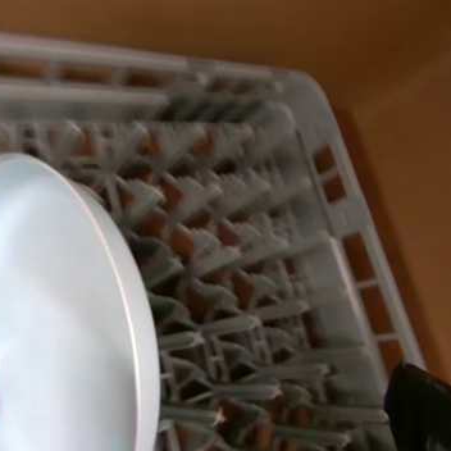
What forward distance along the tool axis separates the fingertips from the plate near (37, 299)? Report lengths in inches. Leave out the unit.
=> 4.5
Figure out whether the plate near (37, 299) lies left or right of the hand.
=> left
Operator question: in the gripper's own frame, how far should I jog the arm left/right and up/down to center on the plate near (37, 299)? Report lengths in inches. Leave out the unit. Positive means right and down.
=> [-3.2, 2.2]
